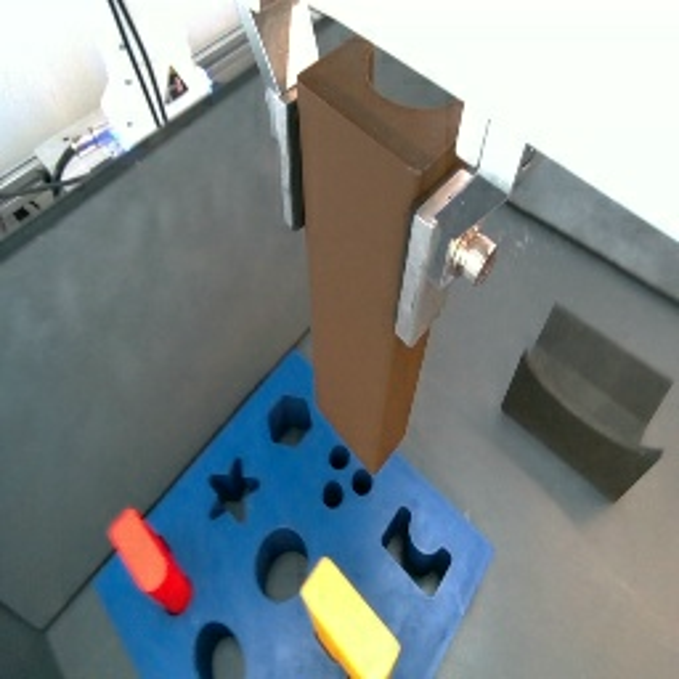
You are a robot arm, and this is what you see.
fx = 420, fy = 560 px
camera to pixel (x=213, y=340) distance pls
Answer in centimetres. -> 43.4
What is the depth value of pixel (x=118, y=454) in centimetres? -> 38.8
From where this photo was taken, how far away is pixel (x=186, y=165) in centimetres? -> 41.9
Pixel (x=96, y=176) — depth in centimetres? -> 38.0
